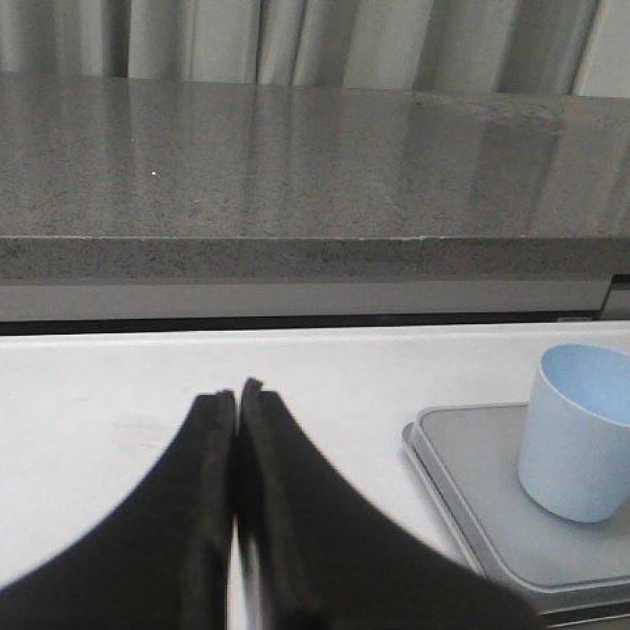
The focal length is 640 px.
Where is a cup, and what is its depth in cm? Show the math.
Pixel: (586, 456)
Opposite edges: (574, 520), (607, 348)
Span in pixels = sqrt((607 - 574)^2 + (520 - 348)^2) = 175 px
True span: about 10.2 cm
Distance = focal length * true span / span in pixels = 640 * 10.2 / 175 = 37.3 cm
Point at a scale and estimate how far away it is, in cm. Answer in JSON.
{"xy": [586, 574], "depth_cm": 34.5}
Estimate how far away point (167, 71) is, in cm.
111.1
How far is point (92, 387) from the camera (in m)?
0.51
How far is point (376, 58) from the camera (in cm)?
116.3
